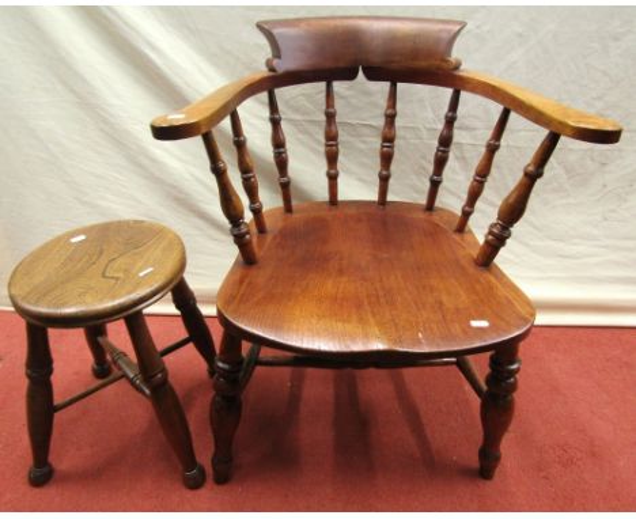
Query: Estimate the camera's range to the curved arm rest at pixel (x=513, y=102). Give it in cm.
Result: 88.5 cm
